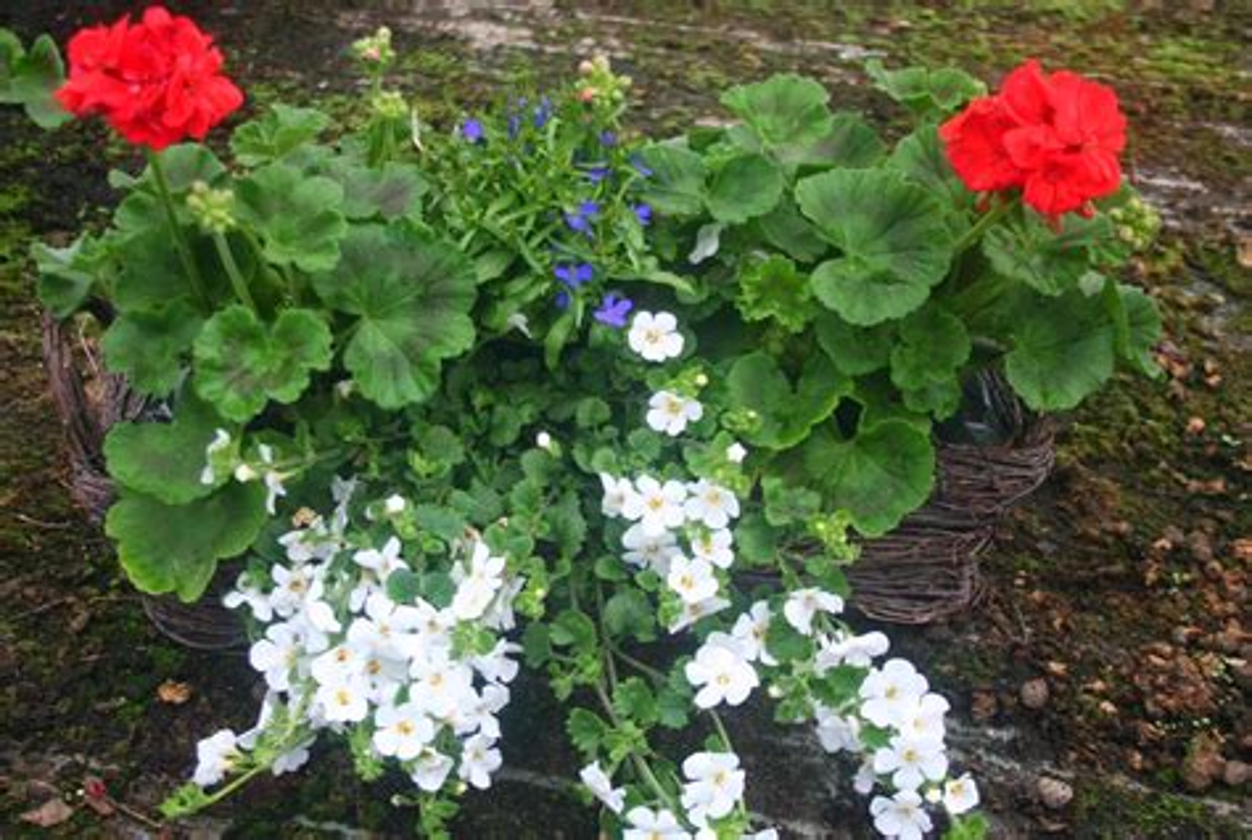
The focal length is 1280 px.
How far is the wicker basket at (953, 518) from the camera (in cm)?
63.2
